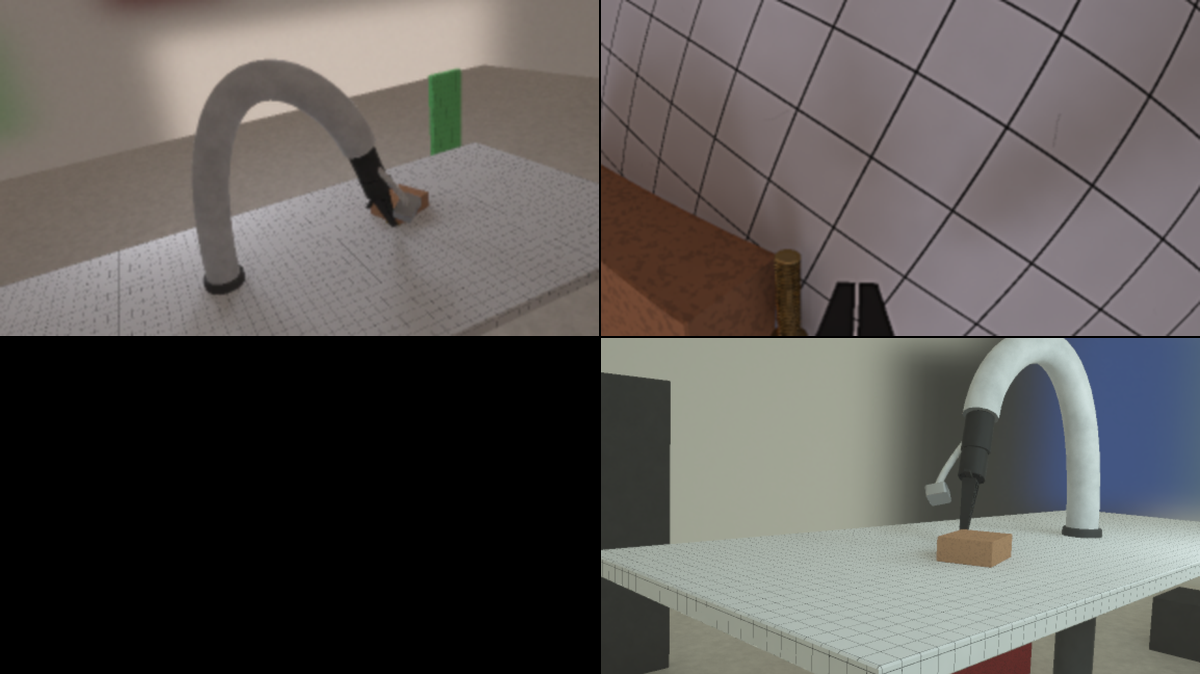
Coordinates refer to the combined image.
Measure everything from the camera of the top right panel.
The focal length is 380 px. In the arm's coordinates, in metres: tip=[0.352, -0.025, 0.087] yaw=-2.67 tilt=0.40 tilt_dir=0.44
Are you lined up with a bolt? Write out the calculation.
Bolt: pixel (789, 307)
Spot straight below the gripper: (884, 267)
Error right in the picture ~ -0.026 m
Error up in the picture ~ -0.017 m
Picture right, in the arm's axes = (cos(yaw), sin(yaw)) = (cos(-2.67), sin(-2.67)) = (-0.891, -0.454)
Picture up, in the arm's axes = (-sin(yaw), cos(yaw)) = (0.454, -0.891)
Move = error right * picture right + error up * picture up = -0.026 * (-0.891, -0.454) + (-0.017) * (0.454, -0.891) = (0.015, 0.027) m
Goal = tip + move = (0.352, -0.025) + (0.015, 0.027) = (0.367, 0.002) m
Length of the move = sqrt(0.015**2 + 0.027**2) = 0.031 m
Lined up (within 0.02 m)? 0.031 >= 0.02, so no
